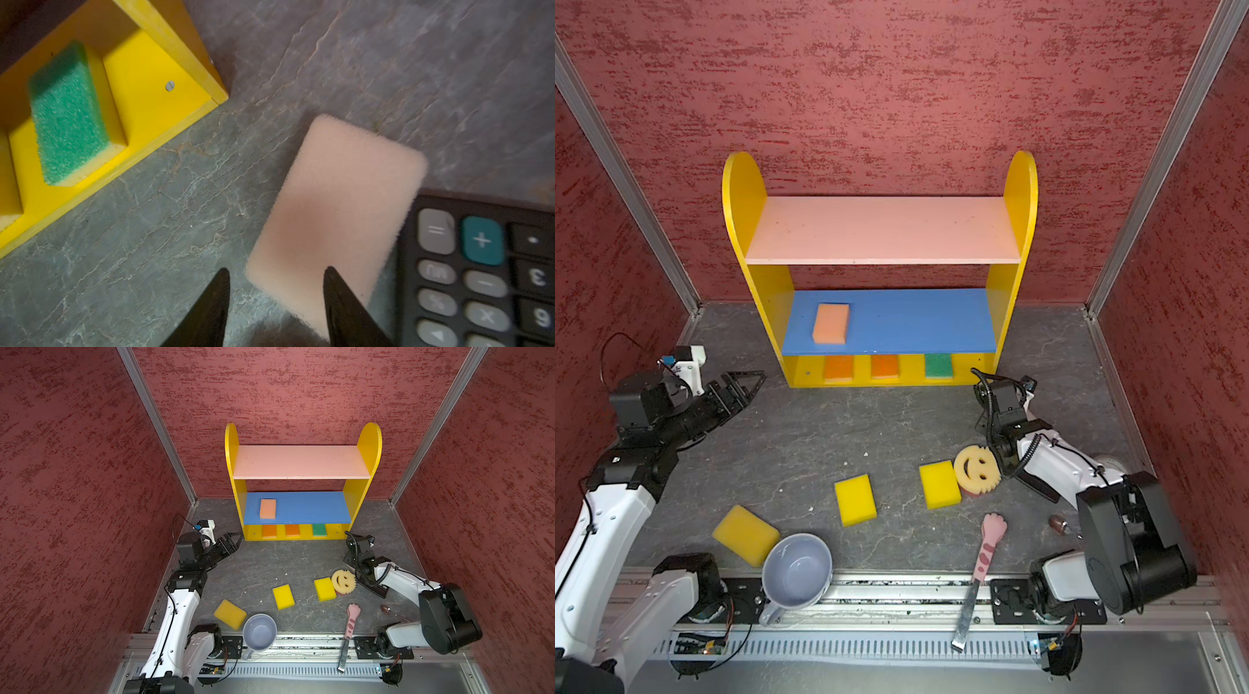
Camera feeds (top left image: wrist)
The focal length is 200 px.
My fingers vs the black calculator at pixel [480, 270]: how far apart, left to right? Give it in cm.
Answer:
right by 10.9 cm
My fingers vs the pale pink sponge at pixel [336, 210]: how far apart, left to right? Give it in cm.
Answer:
right by 3.9 cm
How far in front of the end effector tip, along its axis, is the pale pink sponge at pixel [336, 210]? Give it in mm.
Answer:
31 mm
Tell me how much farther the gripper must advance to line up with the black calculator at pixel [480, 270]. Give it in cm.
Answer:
0.6 cm
